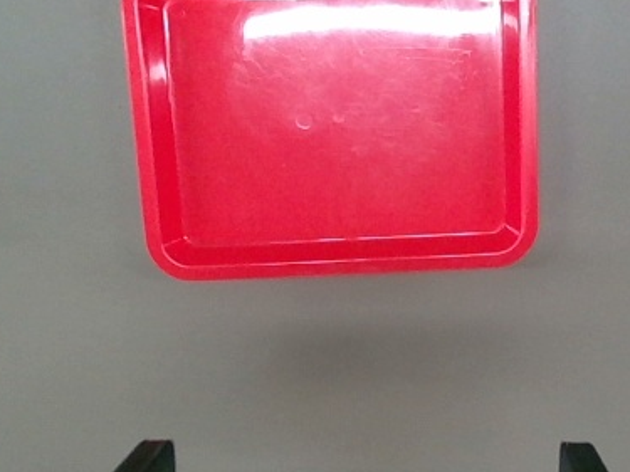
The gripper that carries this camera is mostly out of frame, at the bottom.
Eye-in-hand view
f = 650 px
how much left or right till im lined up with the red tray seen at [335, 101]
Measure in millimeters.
55 millimeters to the left.
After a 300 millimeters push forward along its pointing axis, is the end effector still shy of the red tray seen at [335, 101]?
Yes.
